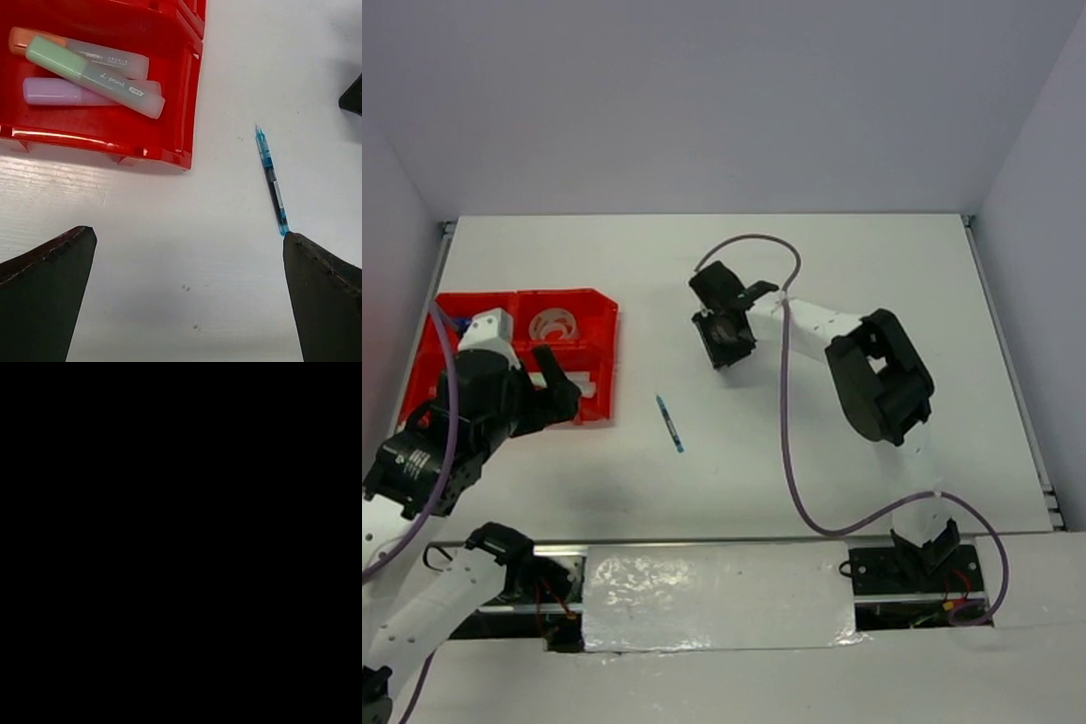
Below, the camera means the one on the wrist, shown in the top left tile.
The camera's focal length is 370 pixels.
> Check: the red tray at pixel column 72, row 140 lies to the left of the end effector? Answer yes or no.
Yes
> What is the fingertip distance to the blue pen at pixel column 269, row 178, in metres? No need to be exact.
The fingertips are 0.25 m from the blue pen at pixel column 269, row 178.
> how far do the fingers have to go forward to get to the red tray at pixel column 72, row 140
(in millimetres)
Still 108 mm.
